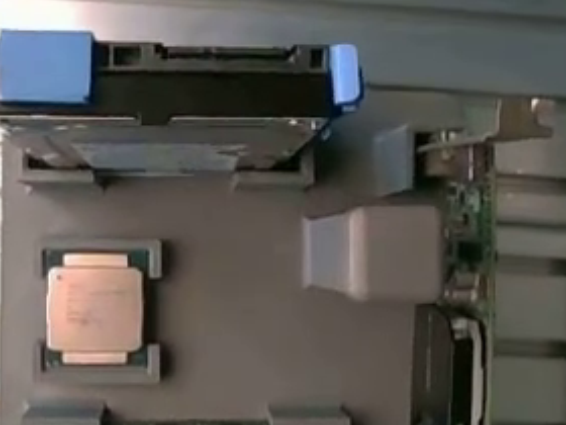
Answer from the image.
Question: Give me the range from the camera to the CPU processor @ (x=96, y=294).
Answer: Roughly 35.7 centimetres.

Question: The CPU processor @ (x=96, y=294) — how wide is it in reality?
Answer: Roughly 4.6 centimetres.

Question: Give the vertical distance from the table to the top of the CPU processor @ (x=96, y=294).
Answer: Roughly 2.3 centimetres.

